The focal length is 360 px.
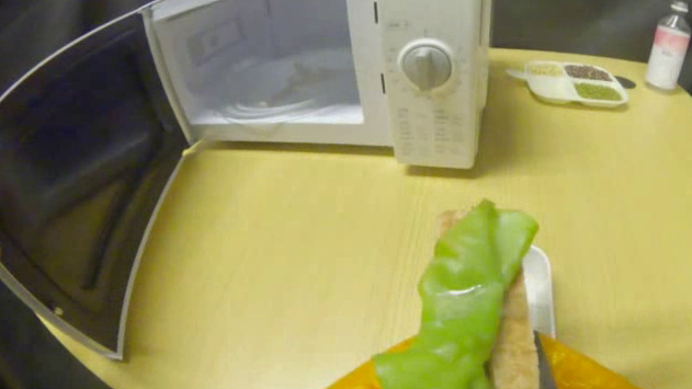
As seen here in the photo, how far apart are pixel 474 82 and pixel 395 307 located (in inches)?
8.91

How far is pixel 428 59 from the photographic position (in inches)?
10.75

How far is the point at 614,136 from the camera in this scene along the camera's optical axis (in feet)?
1.187

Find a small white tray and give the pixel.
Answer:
(541, 286)

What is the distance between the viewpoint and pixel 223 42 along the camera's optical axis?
379mm

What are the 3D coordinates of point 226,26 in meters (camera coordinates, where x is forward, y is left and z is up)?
(0.361, 0.163, 0.214)

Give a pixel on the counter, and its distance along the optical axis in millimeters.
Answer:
(651, 231), 242 millimeters

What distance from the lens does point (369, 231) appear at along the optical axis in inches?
12.99

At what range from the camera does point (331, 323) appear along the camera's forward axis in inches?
10.45

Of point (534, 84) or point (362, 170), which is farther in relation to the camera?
point (534, 84)

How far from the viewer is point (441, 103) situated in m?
0.305

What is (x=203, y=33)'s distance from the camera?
376mm

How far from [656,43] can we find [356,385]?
699 millimetres

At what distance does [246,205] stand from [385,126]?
7.29 inches

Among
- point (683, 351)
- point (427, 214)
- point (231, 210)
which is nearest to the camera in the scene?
point (683, 351)

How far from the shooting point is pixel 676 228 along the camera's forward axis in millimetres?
234

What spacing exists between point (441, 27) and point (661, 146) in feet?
1.169

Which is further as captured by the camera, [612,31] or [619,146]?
[612,31]

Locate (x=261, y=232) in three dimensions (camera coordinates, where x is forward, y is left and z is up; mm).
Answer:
(357, 89, -43)

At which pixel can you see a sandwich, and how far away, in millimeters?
(486, 317), 99 millimeters
